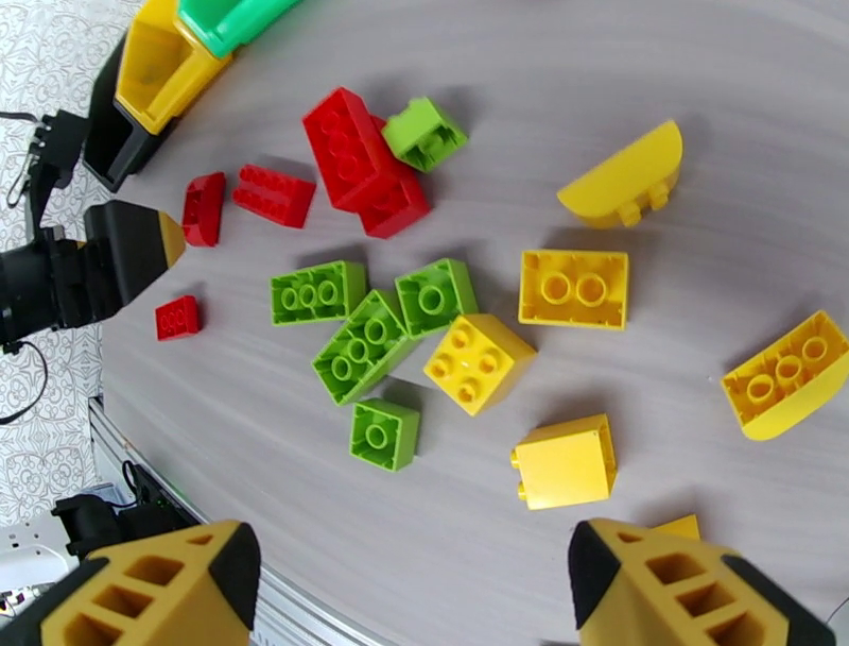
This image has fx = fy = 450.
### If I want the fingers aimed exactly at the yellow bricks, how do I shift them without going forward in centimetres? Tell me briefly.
Approximately 6.3 cm to the right and 1.4 cm up.

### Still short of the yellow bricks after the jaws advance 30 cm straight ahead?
no

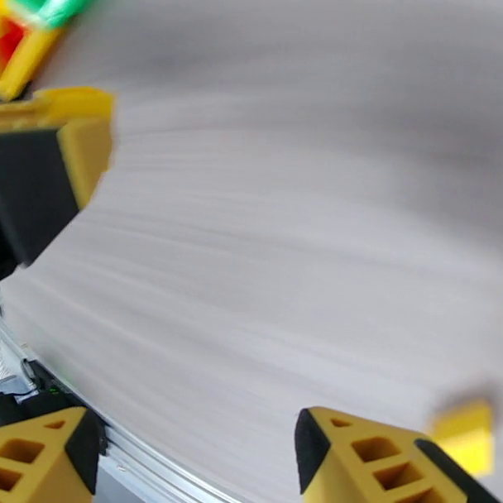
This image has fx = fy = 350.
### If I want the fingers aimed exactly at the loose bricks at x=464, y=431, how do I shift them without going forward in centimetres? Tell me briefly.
Approximately 13.3 cm to the right and 5.1 cm down.

